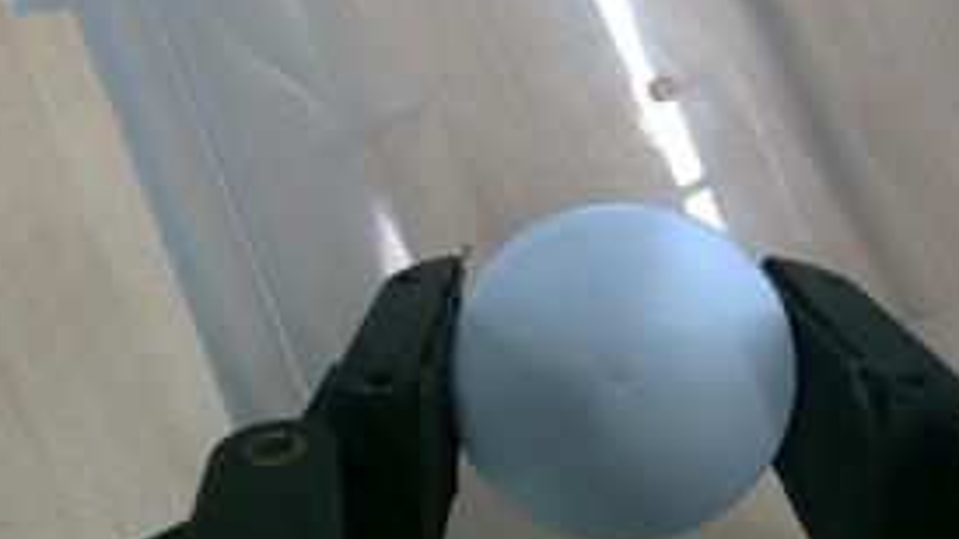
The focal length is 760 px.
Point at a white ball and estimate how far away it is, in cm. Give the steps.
Pixel: (624, 379)
Edges: (453, 376), (792, 376)
Span in pixels = 792 − 453 = 339 px
Real span ≈ 3.8 cm
Depth = focal length × real span / span in pixels = 760 × 3.8 / 339 = 8.5 cm
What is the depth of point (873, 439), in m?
0.070
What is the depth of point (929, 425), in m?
0.067
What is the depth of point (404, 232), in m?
0.180
